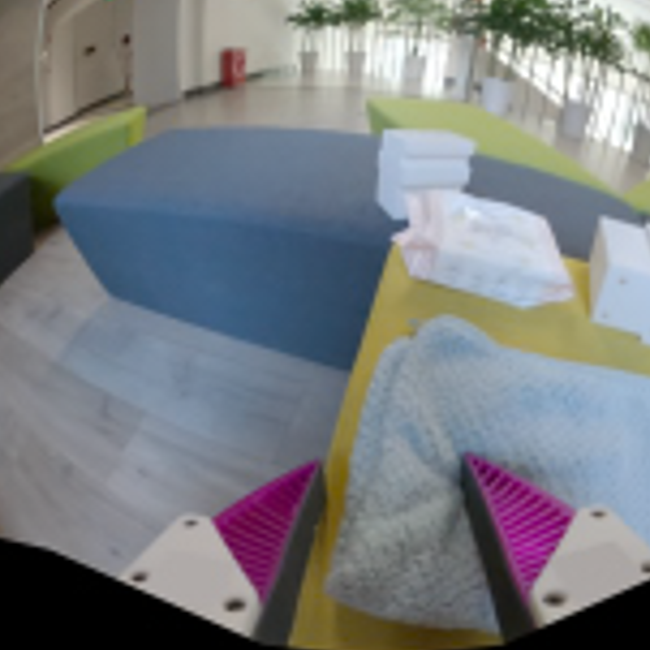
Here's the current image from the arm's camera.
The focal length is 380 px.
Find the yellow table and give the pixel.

<479, 312>

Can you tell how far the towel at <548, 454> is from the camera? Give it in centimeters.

16.2 centimeters

